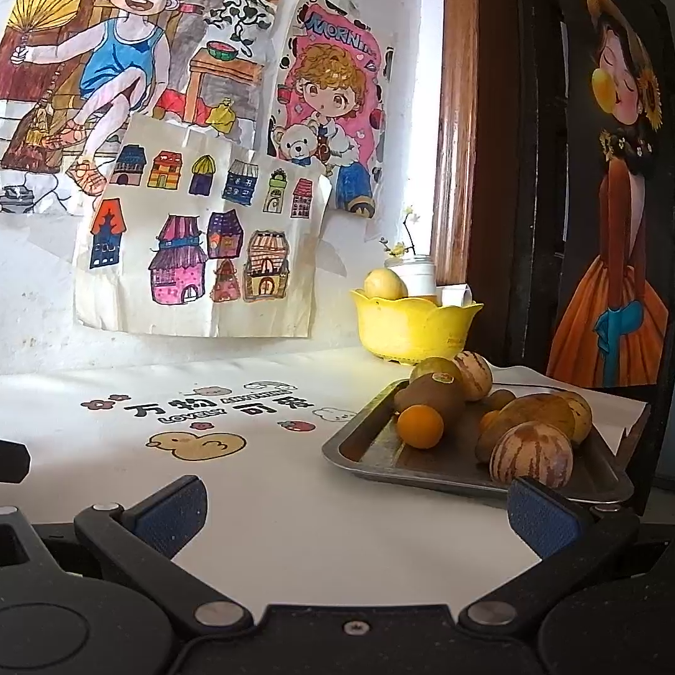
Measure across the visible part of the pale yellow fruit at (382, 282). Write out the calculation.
Real size ≈ 6.2 cm
Endpoints: (363, 280), (405, 286)
Size in pixels = √((405 − 363)² + (286 − 280)²) = 42 px
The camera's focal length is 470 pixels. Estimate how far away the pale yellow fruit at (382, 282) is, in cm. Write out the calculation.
Depth = focal length × real size ÷ size in pixels = 470 × 6.2 ÷ 42 = 69.4 cm
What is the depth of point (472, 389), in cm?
48.7
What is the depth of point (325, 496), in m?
0.263
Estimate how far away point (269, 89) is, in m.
0.583
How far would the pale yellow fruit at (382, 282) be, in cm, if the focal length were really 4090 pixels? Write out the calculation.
Depth = focal length × real size ÷ size in pixels = 4090 × 6.2 ÷ 42 = 603.8 cm
